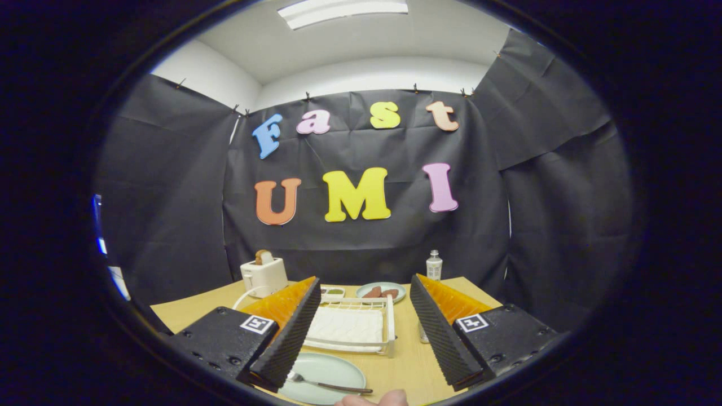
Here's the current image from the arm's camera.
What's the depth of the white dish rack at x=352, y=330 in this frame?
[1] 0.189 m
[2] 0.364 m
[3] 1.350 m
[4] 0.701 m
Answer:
2
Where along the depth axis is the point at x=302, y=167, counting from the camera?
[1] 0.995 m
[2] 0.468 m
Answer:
1
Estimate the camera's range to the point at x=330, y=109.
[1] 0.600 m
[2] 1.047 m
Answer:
2
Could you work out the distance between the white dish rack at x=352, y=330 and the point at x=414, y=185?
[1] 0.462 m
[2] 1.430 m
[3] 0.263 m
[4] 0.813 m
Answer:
4
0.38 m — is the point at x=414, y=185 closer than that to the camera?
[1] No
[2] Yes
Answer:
1
